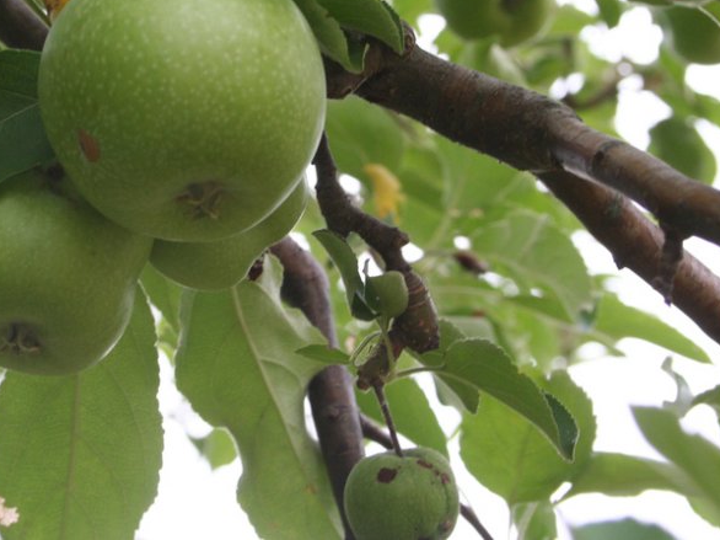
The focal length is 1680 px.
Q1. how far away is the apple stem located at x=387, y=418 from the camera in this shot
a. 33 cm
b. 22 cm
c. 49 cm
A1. c

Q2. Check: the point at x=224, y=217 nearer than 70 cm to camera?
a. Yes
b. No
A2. a

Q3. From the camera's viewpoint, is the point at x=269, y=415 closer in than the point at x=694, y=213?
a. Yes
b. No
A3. b

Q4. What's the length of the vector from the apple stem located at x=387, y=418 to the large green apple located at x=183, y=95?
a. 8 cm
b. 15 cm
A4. b

